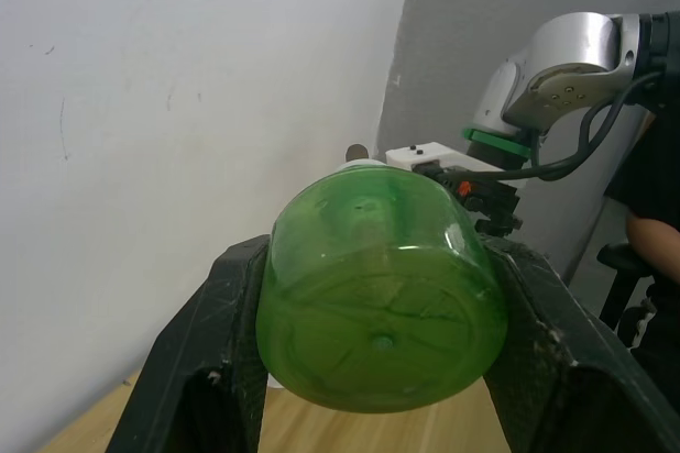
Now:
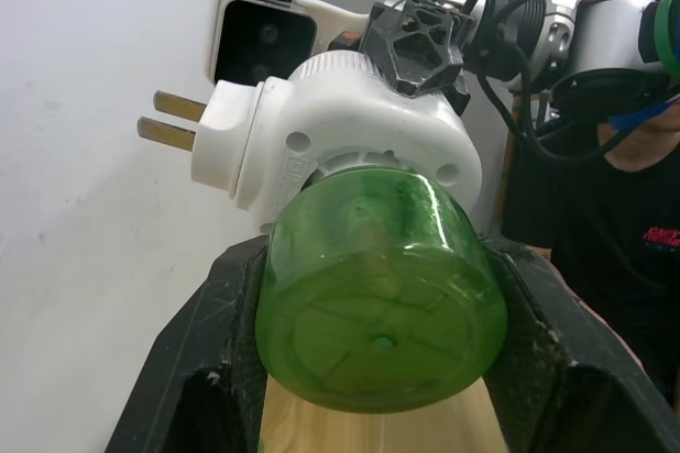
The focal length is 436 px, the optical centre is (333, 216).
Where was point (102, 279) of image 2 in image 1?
[243, 145]
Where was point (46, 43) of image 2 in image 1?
out of view
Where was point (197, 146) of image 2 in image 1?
moved
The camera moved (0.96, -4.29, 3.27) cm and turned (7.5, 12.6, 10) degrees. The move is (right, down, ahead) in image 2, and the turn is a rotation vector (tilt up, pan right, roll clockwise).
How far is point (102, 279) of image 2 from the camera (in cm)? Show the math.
In image 1: (243, 145)
Lens distortion: small
Corrected for the turn = (243, 145) rotated by (-7.5, -12.6, -10) degrees = (131, 226)
Shift in y = 226 - 279 = -53 px
Pixels from centre = 226 - 216 = 10 px
Depth = (focal length * move down - pixels from centre * move ahead) / shift = (436 * (-4.29) - 10 * 3.27) / (-53) = (-1870.44 - 32.7) / (-53) = -1903.14 / (-53) = 35.9 cm
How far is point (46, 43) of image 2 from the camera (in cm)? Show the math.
In image 1: out of view, so can't triangulate
Depth ≈ 27.2 cm
